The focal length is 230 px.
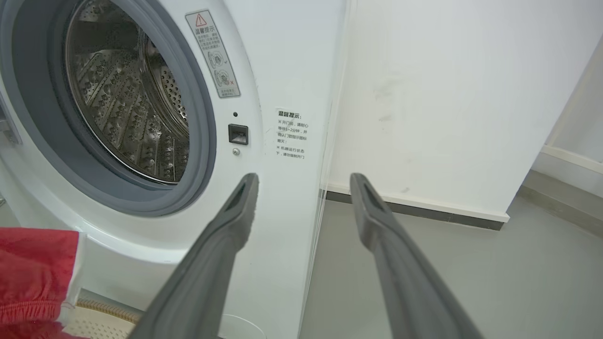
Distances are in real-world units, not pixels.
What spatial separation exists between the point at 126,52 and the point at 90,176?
0.367m

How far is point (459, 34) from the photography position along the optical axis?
647mm

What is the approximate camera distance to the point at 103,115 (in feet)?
1.588

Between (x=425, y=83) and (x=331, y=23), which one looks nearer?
(x=331, y=23)

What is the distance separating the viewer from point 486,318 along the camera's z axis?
56.9 centimetres

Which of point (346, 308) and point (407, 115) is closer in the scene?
point (346, 308)

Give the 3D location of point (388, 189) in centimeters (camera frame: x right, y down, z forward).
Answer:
(34.5, 8.3, 90.1)

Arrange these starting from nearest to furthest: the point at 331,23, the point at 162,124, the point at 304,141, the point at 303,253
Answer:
the point at 331,23, the point at 304,141, the point at 303,253, the point at 162,124

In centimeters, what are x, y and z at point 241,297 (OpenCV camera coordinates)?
(-9.5, 21.4, 37.9)

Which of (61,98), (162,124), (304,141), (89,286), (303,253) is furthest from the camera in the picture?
(162,124)

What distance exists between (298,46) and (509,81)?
0.804 metres

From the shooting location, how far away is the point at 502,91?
68.0 cm

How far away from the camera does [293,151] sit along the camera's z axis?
0.235 metres

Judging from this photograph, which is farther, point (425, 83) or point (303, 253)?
point (425, 83)

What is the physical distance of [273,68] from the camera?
7.98 inches

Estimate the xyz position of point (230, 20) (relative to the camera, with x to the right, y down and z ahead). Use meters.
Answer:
(-0.061, -0.130, 0.201)

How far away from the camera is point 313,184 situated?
0.814 ft

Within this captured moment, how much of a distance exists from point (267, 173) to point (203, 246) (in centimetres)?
18.3

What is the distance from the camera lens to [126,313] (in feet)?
1.254

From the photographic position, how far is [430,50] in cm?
68.2

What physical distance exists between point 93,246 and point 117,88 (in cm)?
36.7

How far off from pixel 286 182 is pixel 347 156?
2.193ft

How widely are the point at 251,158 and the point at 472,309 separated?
2.327 ft
